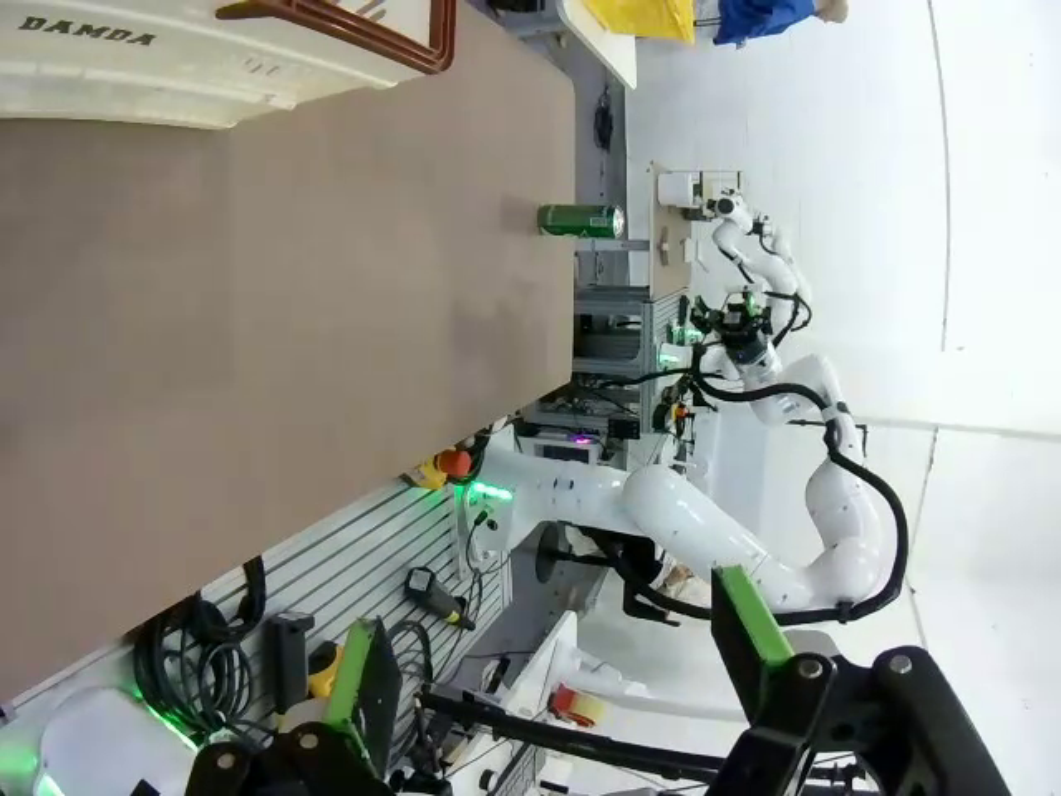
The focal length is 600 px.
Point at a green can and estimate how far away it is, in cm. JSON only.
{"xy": [581, 221], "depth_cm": 92.5}
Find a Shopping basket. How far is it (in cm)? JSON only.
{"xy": [201, 57], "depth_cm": 22.6}
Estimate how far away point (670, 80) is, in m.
3.90
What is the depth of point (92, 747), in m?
0.37
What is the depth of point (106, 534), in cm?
33.1
